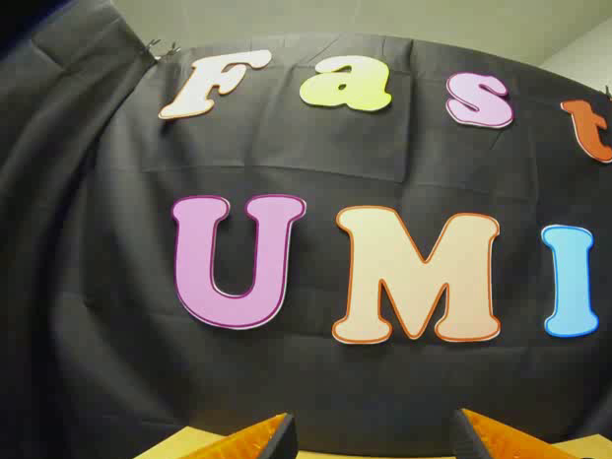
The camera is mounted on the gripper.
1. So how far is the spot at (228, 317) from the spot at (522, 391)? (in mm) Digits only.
637
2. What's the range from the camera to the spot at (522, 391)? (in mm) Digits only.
444
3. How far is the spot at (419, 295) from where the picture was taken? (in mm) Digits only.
543
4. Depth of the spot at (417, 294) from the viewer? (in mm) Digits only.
545
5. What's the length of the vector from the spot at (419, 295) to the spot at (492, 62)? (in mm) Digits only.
830
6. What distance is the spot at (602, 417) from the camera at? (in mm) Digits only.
361
